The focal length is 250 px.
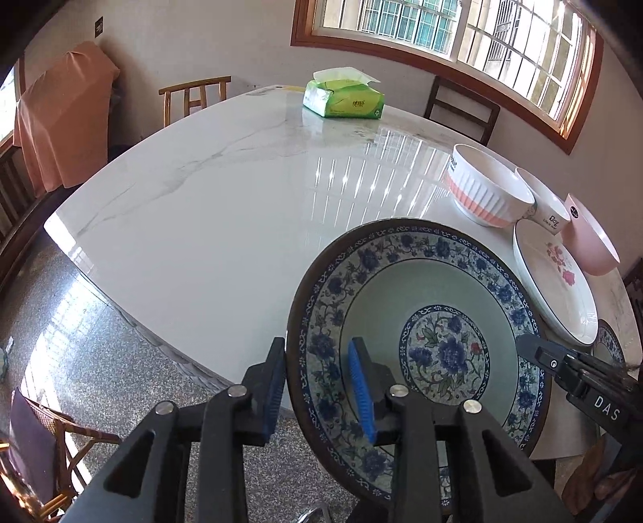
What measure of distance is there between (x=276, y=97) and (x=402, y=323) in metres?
0.570

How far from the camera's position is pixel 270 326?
0.472 feet

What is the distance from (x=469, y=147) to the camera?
0.235 meters

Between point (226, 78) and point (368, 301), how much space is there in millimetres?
1407

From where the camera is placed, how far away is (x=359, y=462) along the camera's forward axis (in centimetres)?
8.9

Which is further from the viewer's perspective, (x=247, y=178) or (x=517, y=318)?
(x=247, y=178)

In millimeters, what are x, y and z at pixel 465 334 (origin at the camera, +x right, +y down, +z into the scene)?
(103, 39, 146)

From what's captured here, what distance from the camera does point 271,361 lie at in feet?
0.321

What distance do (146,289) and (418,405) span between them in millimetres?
178

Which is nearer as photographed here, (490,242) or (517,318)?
(517,318)

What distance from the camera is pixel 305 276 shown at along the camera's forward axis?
0.136m

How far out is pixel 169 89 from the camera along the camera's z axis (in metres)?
0.833

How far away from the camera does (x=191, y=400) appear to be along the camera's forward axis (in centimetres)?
68.7

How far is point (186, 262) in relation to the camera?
0.164 meters

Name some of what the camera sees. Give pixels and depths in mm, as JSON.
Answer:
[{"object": "patterned plate", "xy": [418, 342], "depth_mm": 141}, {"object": "marble table", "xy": [225, 200], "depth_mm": 208}]

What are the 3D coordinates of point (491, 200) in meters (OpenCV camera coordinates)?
(0.174, -0.077, 0.192)

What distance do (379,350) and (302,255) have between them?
86 millimetres

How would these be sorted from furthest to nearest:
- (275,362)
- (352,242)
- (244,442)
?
1. (352,242)
2. (275,362)
3. (244,442)
